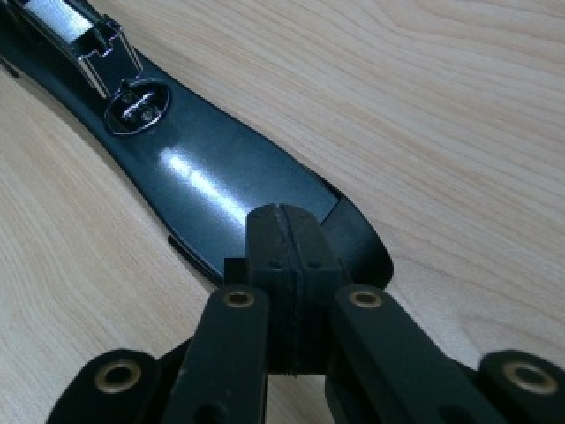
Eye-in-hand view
Question: Give the pixel coordinates of an oval metal anvil.
Answer: (x=138, y=106)

